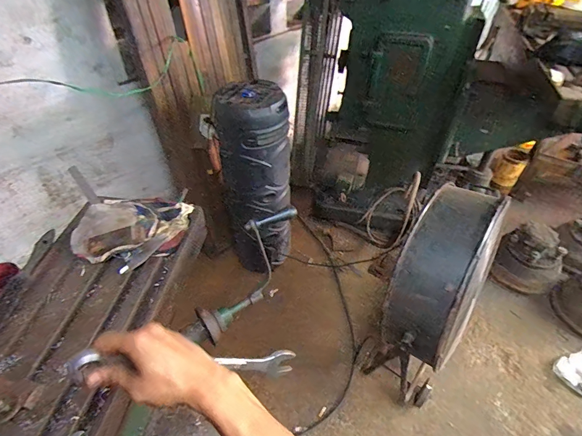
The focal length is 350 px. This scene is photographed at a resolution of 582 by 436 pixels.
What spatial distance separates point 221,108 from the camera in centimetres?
132.8

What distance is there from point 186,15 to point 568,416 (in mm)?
2150

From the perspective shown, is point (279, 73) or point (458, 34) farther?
point (279, 73)

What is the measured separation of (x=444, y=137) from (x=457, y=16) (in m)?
0.543

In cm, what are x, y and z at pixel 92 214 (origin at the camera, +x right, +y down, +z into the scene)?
(-41.3, -0.7, 73.2)

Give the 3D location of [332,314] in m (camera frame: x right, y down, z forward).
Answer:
(0.198, 0.466, 1.715)

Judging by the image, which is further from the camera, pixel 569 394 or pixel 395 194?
pixel 395 194

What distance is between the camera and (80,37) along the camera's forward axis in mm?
1557

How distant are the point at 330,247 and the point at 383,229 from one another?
0.334 meters

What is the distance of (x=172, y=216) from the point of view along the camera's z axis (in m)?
0.746

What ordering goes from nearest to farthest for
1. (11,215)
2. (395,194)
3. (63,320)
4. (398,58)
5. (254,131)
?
1. (63,320)
2. (254,131)
3. (11,215)
4. (398,58)
5. (395,194)

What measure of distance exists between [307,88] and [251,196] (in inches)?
23.24

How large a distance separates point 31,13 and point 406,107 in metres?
1.519

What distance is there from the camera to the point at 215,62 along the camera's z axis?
5.031 ft

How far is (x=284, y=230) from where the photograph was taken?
65.11 inches

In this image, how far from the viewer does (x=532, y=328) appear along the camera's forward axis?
158.7 centimetres

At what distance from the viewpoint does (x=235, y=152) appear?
1.316 m

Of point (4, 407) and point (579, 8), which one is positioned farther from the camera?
point (579, 8)

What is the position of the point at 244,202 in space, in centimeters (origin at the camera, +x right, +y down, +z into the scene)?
(-19.3, -6.4, 148.8)

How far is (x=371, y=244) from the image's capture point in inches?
81.86

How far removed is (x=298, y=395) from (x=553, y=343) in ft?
3.652

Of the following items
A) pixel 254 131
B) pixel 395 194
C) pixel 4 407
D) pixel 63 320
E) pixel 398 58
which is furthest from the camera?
pixel 395 194

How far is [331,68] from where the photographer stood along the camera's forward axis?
1.879 m
